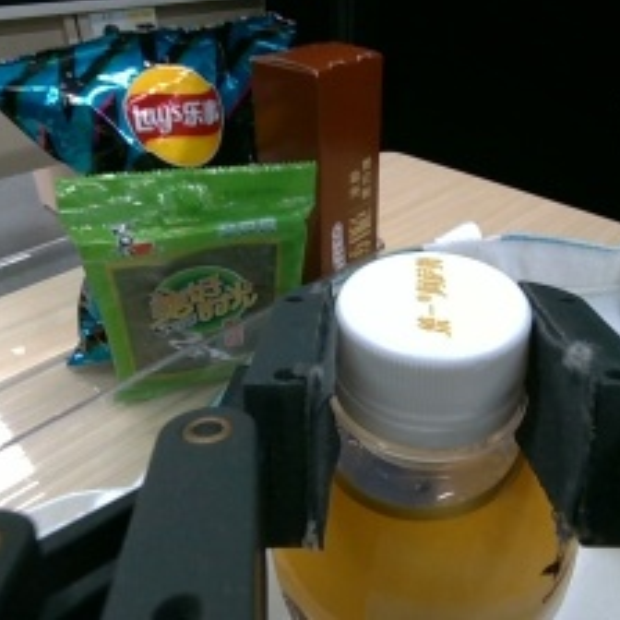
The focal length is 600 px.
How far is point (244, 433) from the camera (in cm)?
6.7
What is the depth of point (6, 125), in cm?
142.8
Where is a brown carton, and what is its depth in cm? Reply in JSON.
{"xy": [316, 81], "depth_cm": 29.1}
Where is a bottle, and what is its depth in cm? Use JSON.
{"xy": [444, 549], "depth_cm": 8.3}
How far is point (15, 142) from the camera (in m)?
1.455
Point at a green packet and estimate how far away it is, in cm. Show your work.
Pixel: (186, 236)
Opposite edges: (88, 288), (301, 272)
Apparent span = √((301 − 88)² + (288 − 272)²) = 214 px
True span ≈ 10.5 cm
Depth = focal length × true span ÷ apparent span = 600 × 10.5 ÷ 214 = 29.4 cm
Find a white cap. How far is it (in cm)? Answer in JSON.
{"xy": [430, 308], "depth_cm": 8.5}
